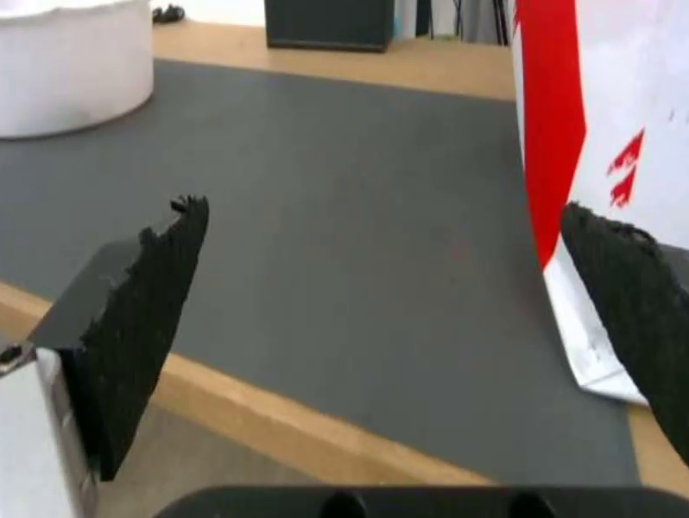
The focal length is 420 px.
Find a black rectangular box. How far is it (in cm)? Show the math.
Location: (322, 5)
Edges: (265, 5), (393, 8)
Size in pixels = √((393 - 265)² + (8 - 5)²) = 128 px
True size ≈ 20.9 cm
Depth = focal length · true size / size in pixels = 420 · 20.9 / 128 = 68.6 cm
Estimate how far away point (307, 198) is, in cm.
36.0
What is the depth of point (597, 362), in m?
0.197
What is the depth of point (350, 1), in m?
0.675
